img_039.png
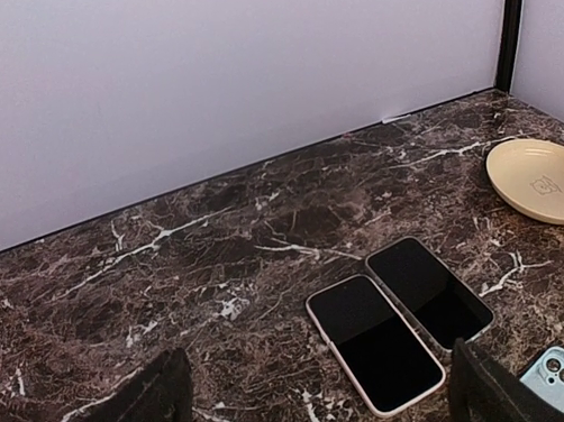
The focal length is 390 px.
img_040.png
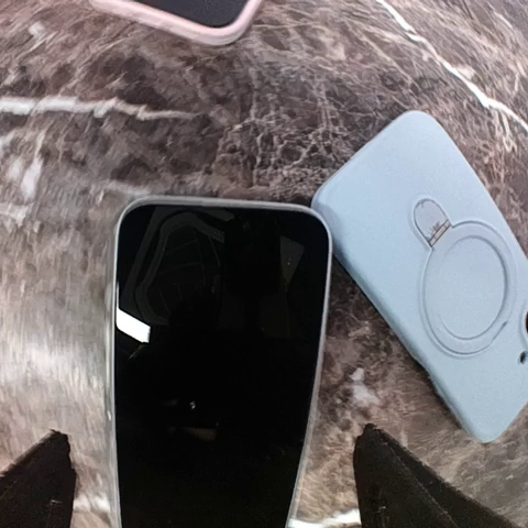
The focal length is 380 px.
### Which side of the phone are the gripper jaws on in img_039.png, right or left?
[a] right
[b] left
[b]

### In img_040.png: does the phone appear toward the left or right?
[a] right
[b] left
[a]

